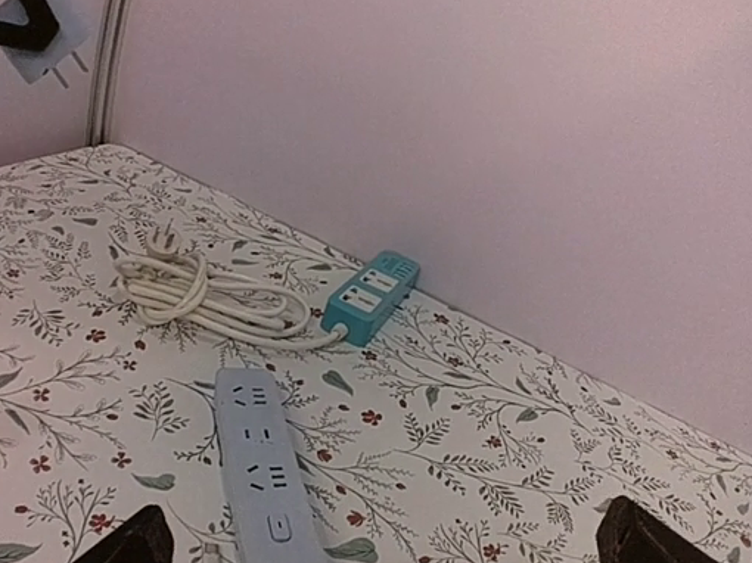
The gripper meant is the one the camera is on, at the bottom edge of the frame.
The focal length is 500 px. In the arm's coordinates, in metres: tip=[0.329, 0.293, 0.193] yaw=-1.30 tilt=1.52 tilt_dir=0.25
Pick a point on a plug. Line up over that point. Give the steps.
Plug: pixel (71, 28)
Where the gripper would land: below the picture
Gap right in the picture ≈ -0.165 m
Gap up in the picture ≈ 0.159 m
Picture right, in the arm's axes = (cos(yaw), sin(yaw)) = (cos(-1.30), sin(-1.30)) = (0.267, -0.964)
Picture up, in the arm's axes = (-sin(yaw), cos(yaw)) = (0.964, 0.267)
Move = gap right × picture right + gap up × picture up = -0.165 × (0.267, -0.964) + 0.159 × (0.964, 0.267) = (0.109, 0.202) m
Target = tip + move = (0.329, 0.293) + (0.109, 0.202) = (0.438, 0.495) m
Length of the move = √(0.109² + 0.202²) = 0.230 m
Lined up to begin with (within 0.02 m)? 0.230 ≥ 0.02, so no
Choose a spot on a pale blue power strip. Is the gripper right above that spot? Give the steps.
Pale blue power strip: pixel (258, 481)
Where the gripper would land: below the picture
Gap right in the picture ≈ -0.031 m
Gap up in the picture ≈ 0.130 m
Picture right, in the arm's axes = (cos(yaw), sin(yaw)) = (cos(-1.30), sin(-1.30)) = (0.267, -0.964)
Picture up, in the arm's axes = (-sin(yaw), cos(yaw)) = (0.964, 0.267)
Move = gap right × picture right + gap up × picture up = -0.031 × (0.267, -0.964) + 0.130 × (0.964, 0.267) = (0.117, 0.065) m
Target = tip + move = (0.329, 0.293) + (0.117, 0.065) = (0.446, 0.358) m
Length of the move = √(0.117² + 0.065²) = 0.134 m
Lined up (within 0.02 m)? 0.134 ≥ 0.02, so no
